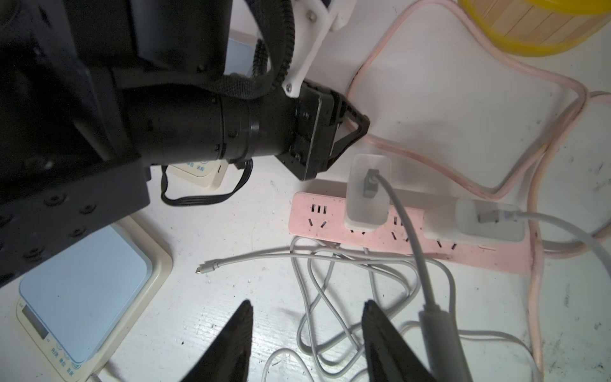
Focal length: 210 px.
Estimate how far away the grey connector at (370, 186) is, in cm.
15.9
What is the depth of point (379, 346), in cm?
7.5
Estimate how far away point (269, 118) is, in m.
0.16
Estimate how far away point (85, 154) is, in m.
0.09
